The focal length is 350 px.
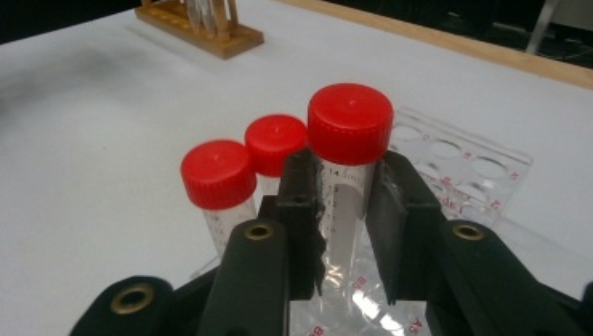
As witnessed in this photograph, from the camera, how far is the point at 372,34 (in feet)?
1.545

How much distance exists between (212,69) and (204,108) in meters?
0.083

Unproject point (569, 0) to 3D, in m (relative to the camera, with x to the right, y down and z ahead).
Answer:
(1.084, -0.665, 1.316)

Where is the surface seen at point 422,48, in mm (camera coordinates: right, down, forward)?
(160, -152, 433)

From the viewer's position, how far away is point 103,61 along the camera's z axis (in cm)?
45.0

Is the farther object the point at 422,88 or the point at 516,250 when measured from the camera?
the point at 422,88

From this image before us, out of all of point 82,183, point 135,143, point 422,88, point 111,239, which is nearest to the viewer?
point 111,239

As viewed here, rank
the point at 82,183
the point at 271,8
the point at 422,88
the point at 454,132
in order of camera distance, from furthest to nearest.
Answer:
1. the point at 271,8
2. the point at 422,88
3. the point at 82,183
4. the point at 454,132

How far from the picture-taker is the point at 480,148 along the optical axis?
7.20 inches

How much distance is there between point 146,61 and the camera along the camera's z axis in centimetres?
44.4

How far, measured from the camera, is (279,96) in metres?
0.365

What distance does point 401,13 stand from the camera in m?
1.625

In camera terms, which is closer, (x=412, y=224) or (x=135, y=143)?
(x=412, y=224)

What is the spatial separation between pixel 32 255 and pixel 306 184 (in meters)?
0.244

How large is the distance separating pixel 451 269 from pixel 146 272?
20.6cm

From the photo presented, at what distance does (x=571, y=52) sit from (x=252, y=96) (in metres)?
1.949

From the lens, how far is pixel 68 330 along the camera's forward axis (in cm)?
19.9

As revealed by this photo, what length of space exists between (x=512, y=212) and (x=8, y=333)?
31.8 centimetres

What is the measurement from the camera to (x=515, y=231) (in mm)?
226

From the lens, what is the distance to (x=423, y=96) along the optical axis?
1.152 ft

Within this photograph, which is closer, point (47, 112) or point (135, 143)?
point (135, 143)

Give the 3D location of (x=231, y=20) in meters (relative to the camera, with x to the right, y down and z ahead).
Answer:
(-0.088, -0.202, 0.470)

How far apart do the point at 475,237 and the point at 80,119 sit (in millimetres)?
387
